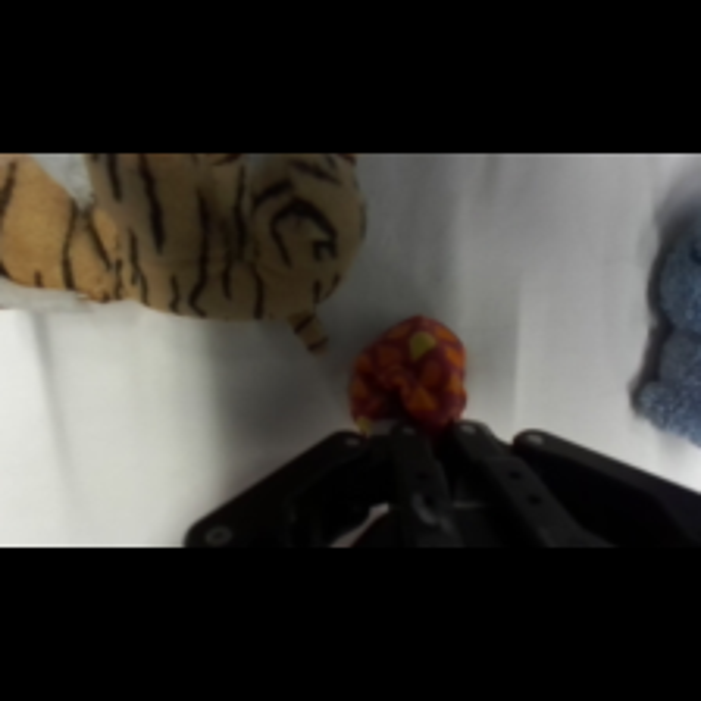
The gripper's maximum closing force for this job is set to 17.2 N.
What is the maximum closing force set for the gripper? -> 17.2 N
which is nearer, the tiger plush at (189, 226) or point (251, 392) -> The tiger plush at (189, 226).
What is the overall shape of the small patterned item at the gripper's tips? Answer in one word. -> Round
Ranking point (167, 273) and point (652, 386) by distance from the camera, which comes out farther? -> Point (652, 386).
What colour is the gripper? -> The gripper is black.
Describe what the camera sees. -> A black gripper reaches in from the bottom of the view, with a small patterned fabric item in red and orange at its tips. A striped tiger-like soft toy lies at the upper left, and part of a fuzzy blue item shows at the right edge. Everything rests on a pale surface.
